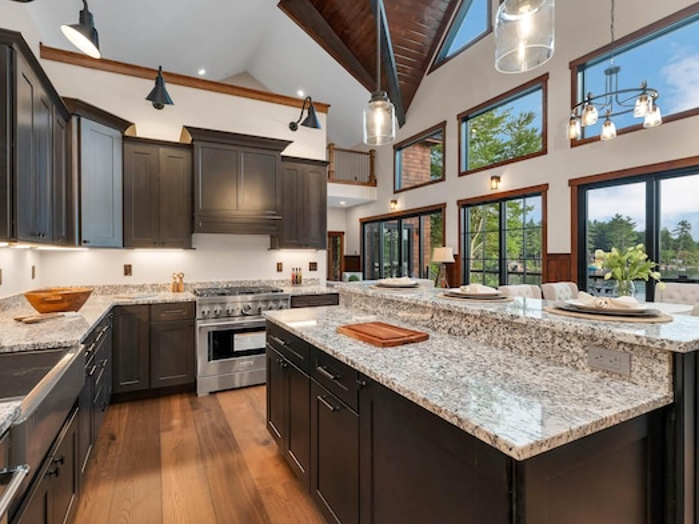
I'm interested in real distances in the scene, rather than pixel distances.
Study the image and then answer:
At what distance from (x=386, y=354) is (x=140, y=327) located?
8.71 feet

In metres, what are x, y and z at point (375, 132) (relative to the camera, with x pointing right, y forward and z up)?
(0.14, 2.11, 0.76)

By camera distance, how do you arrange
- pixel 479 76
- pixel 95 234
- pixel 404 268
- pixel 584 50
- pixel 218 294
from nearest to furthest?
pixel 95 234
pixel 218 294
pixel 584 50
pixel 479 76
pixel 404 268

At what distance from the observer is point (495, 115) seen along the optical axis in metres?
6.44

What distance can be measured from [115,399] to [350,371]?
112 inches

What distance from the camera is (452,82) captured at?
700 cm

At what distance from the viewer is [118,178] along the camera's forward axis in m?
3.29

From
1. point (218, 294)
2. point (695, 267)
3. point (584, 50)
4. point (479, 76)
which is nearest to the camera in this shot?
point (218, 294)

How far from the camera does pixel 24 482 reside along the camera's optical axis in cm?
102

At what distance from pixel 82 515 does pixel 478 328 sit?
2.25 metres

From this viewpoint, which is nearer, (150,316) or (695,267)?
(150,316)

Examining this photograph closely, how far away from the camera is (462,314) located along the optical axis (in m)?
1.82

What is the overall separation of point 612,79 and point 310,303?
4.87 meters

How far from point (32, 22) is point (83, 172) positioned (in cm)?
166

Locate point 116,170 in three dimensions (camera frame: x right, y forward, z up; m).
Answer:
(-2.24, 3.27, 0.88)

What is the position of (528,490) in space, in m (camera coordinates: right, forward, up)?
(0.41, 0.86, -0.53)

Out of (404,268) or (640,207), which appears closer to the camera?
(640,207)

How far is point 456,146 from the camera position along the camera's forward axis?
22.8 feet

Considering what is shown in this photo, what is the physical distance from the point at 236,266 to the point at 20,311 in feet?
6.89

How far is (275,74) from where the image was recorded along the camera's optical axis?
7775 mm

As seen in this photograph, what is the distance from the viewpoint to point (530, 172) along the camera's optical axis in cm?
579

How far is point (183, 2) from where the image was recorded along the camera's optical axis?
4.65m

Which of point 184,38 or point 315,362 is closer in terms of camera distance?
point 315,362
